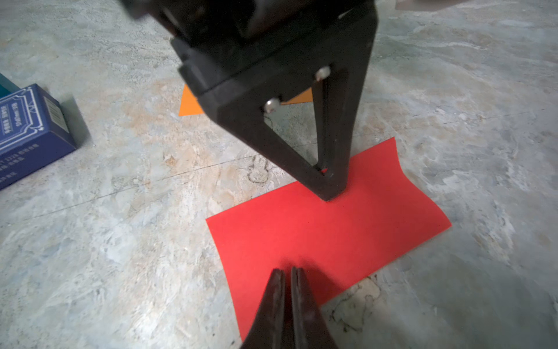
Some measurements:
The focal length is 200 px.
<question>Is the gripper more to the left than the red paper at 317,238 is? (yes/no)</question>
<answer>Yes</answer>
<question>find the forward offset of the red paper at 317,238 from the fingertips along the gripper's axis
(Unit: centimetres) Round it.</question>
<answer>2 cm</answer>
